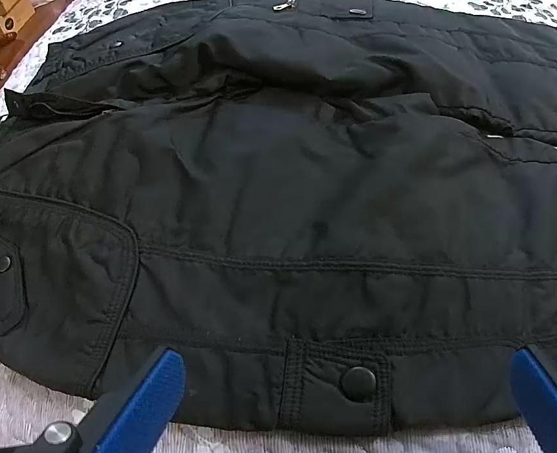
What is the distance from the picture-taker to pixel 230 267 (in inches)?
7.97

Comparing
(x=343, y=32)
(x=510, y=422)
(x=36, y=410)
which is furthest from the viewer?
(x=343, y=32)

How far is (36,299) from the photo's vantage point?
22.0 centimetres

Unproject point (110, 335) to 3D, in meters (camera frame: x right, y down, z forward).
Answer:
(-0.093, 0.057, 0.197)

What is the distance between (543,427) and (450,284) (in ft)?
0.349

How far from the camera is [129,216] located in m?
0.222

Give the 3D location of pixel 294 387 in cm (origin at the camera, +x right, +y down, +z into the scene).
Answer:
(0.6, 7.7, 18.0)

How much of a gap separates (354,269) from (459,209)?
65 mm

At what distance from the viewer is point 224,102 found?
10.33 inches

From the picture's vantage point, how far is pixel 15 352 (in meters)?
0.210

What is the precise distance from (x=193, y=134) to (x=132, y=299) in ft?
0.359

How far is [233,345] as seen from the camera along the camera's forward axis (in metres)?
0.187

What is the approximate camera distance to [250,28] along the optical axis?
279mm

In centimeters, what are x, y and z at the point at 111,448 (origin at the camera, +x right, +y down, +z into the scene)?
(-3.8, 4.7, 7.1)

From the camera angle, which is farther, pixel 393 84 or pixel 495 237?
pixel 393 84

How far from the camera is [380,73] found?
24.1 cm

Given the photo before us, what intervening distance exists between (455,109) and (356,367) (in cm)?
16.8

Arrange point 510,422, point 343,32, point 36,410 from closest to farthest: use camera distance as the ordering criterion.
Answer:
point 510,422, point 36,410, point 343,32

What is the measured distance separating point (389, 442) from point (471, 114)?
20.2 centimetres

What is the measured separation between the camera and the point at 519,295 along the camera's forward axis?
169 millimetres

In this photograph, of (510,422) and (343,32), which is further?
(343,32)

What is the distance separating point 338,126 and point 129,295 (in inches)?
6.02

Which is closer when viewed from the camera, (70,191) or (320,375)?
(320,375)
